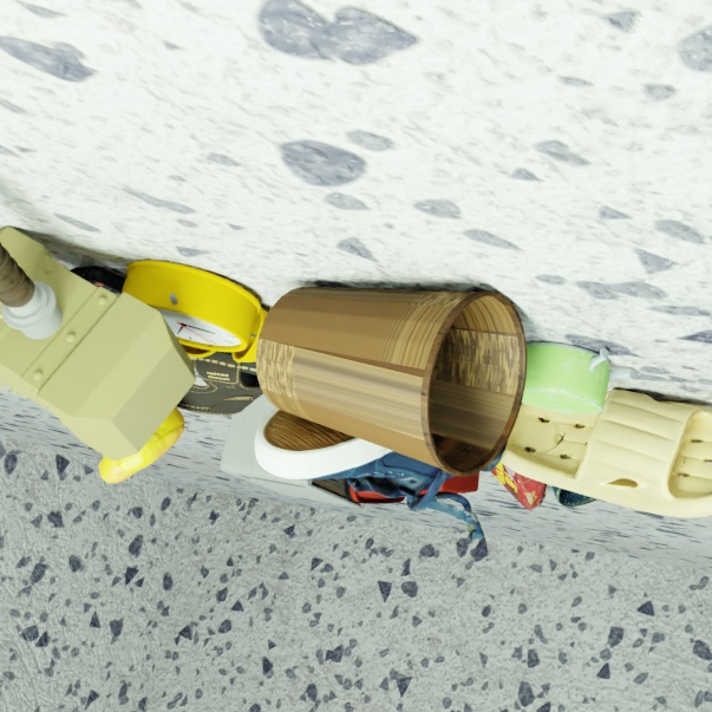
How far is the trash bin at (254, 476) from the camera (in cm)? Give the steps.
Opposite edges: (255, 400), (353, 508)
True size across the view ≈ 19.1 cm
Apparent size = √((353 − 255)² + (508 − 400)²) = 146 px
Focal length ≈ 1080 px
Depth = focal length × true size ÷ apparent size = 1080 × 19.1 ÷ 146 = 141.3 cm
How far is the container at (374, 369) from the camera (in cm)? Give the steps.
Opposite edges: (258, 379), (524, 379)
True size across the view ≈ 19.8 cm
Apparent size = 524 − 258 = 266 px
Depth = focal length × true size ÷ apparent size = 1080 × 19.8 ÷ 266 = 80.4 cm
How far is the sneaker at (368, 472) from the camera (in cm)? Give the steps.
Opposite edges: (255, 442), (477, 517)
True size across the view ≈ 20.3 cm
Apparent size = √((477 − 255)² + (517 − 442)²) = 234 px
Depth = focal length × true size ÷ apparent size = 1080 × 20.3 ÷ 234 = 93.7 cm
